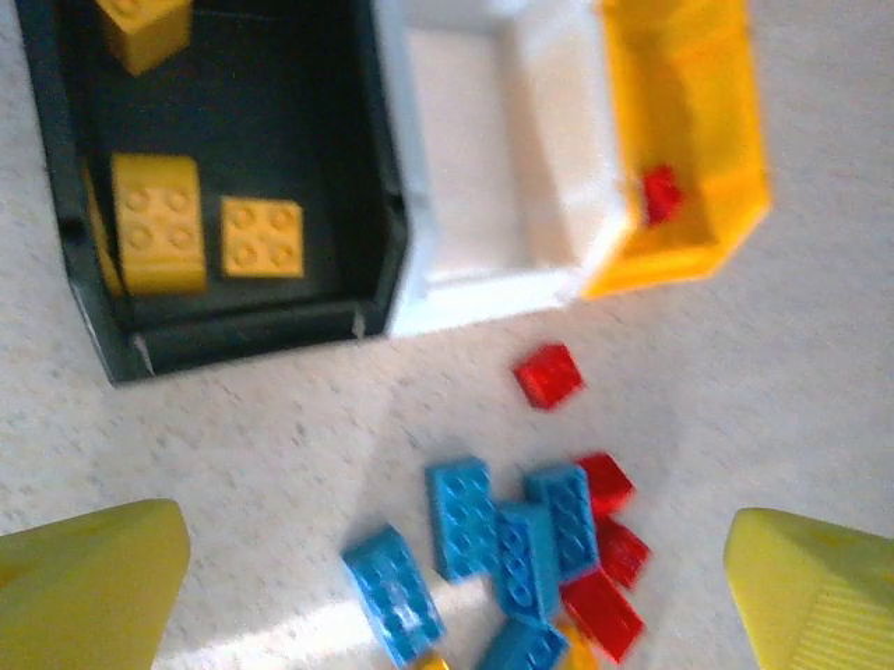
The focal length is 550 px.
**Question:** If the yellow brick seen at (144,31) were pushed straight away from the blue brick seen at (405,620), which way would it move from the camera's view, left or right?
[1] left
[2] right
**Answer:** 1

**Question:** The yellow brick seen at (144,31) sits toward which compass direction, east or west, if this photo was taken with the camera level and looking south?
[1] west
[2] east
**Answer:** 2

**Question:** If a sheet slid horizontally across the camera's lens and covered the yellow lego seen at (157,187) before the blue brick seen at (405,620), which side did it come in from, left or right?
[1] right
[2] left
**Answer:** 2

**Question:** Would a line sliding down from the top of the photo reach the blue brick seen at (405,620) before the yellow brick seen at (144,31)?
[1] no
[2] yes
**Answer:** 1

